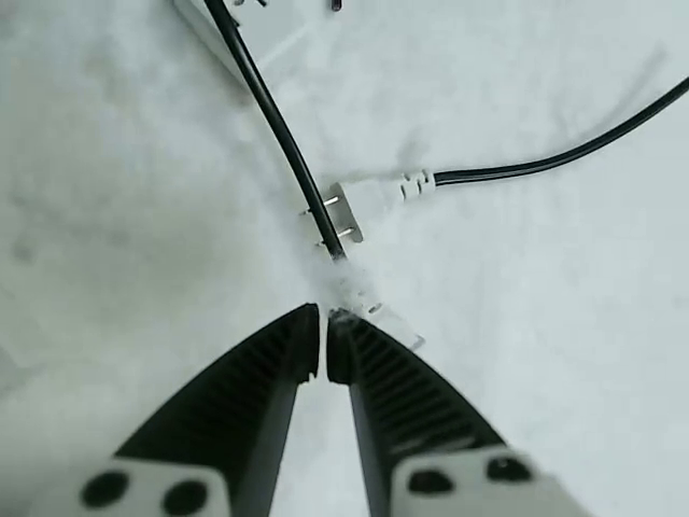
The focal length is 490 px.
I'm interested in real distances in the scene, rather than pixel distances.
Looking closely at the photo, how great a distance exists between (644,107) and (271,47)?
150mm

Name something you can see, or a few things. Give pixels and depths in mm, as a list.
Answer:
- plug (347, 211): 176 mm

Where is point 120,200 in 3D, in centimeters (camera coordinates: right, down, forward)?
(-7.8, -1.8, 17.6)

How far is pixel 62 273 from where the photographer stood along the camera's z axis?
0.17 metres

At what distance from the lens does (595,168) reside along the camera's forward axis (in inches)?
7.65

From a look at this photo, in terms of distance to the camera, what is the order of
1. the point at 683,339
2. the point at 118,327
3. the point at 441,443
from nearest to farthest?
the point at 441,443, the point at 118,327, the point at 683,339

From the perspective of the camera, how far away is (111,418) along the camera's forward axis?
0.17 meters

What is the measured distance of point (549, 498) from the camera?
7.1 centimetres

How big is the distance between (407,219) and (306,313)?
7.2 centimetres

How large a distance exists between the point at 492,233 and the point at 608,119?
0.07 metres

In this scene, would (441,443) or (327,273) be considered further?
(327,273)

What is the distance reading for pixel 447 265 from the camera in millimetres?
186

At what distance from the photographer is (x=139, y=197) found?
176 mm

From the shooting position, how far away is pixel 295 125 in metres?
0.18

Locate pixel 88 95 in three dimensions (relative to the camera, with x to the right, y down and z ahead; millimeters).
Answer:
(-89, -56, 176)

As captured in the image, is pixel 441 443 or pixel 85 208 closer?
pixel 441 443

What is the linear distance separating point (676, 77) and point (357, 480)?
20.5cm

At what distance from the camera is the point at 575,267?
0.19m
